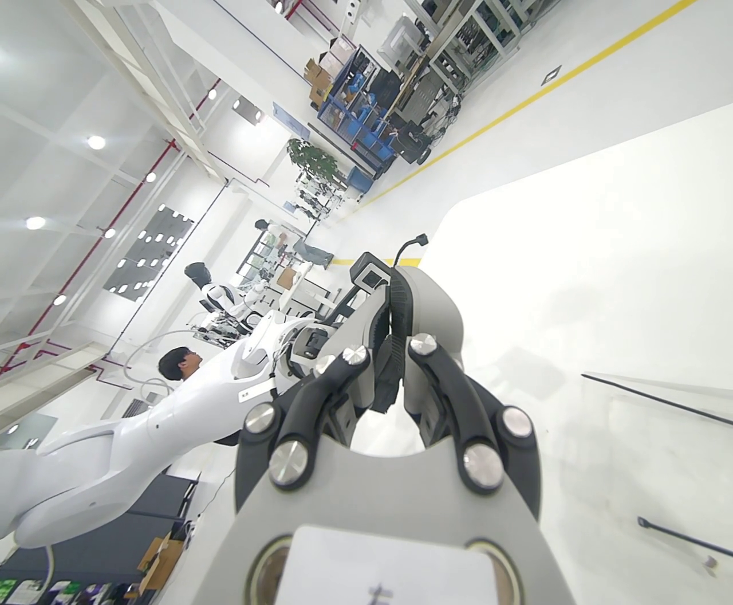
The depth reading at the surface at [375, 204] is 14.3 ft.
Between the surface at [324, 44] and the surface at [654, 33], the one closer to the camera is the surface at [654, 33].
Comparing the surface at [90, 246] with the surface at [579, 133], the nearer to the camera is the surface at [579, 133].
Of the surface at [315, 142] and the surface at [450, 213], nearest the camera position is the surface at [450, 213].
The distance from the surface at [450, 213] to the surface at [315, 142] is 17.3 ft.
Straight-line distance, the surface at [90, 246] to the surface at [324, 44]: 18.4 ft.
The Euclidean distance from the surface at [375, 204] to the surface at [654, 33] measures 11.3 ft.
